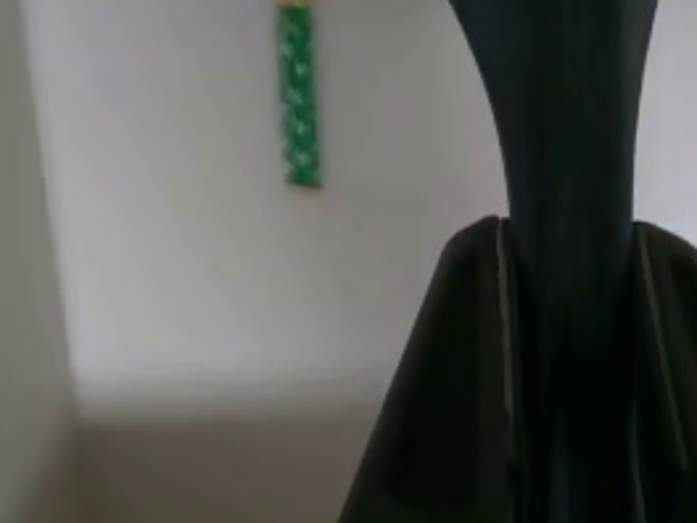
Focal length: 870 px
Can you tell how far the point at x=14, y=199 is from the camera?
=> 0.349 m
What's the camera depth reading for the point at x=167, y=64?
=> 0.351 m
Tell me how far into the scene the point at x=315, y=421 sits, measured from the camera.
=> 0.370 m
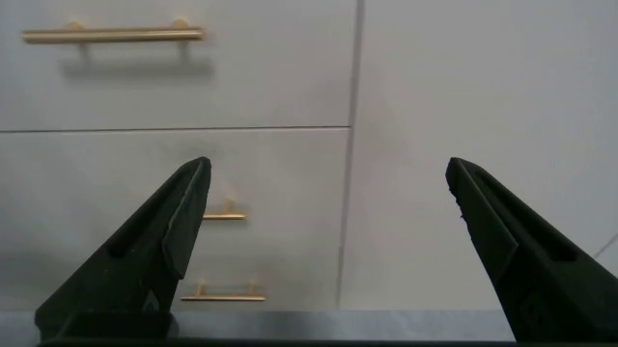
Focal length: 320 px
Can you tell how far the point at x=495, y=153 is from the camera?
=> 0.348 m
What's the camera depth reading for the point at x=313, y=214?
=> 0.417 m
Tell me how far into the scene the point at x=413, y=226 sits, measured from the camera.
=> 0.439 m
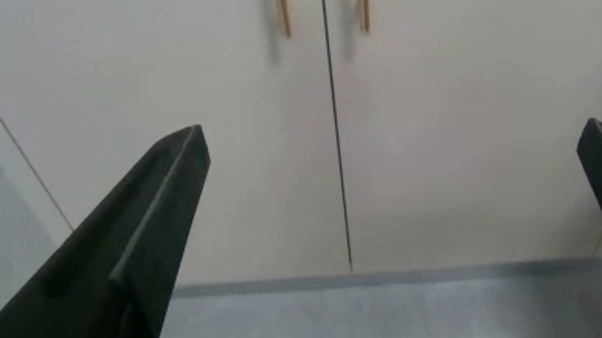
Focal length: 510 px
Can you tell how far the cabinet doors @ x=328, y=33 is from the camera?
=> 0.546 m
What's the camera depth reading for the point at x=0, y=262?
=> 0.682 m
Tell me how far into the scene the point at x=259, y=202 sits, measured from the camera.
=> 0.737 m
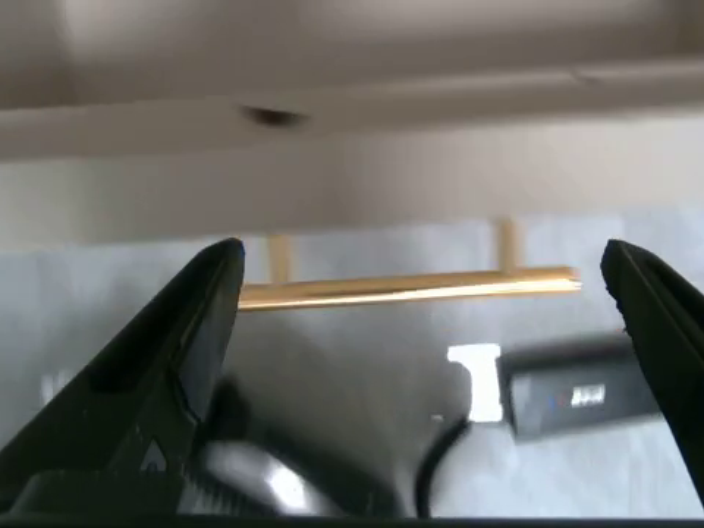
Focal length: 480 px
Can you tell how far the point at x=656, y=431 is from the camera?
=> 0.641 m
What's the camera depth reading for the point at x=459, y=467?
=> 0.672 m
Tell me how far into the scene the point at x=697, y=267 sits, measured from the camera.
=> 0.609 m
